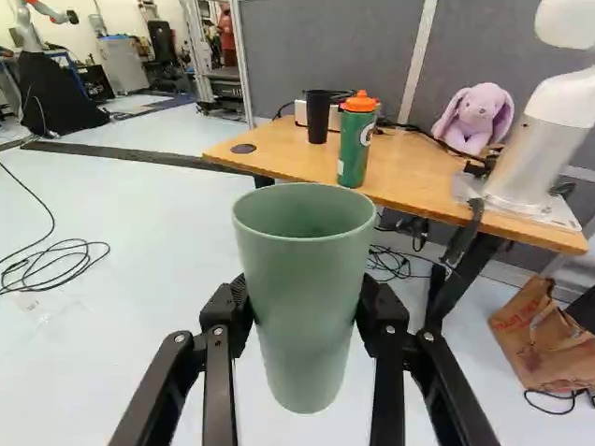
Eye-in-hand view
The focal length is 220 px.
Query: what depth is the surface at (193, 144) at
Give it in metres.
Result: 2.83 m
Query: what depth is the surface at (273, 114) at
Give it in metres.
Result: 1.30 m
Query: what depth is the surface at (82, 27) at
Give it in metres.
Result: 4.39 m
